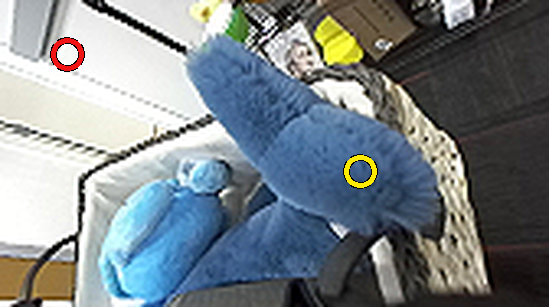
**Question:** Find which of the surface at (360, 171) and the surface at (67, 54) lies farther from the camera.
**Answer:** the surface at (67, 54)

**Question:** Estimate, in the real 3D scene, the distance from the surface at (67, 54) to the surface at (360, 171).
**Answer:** 99.1 centimetres

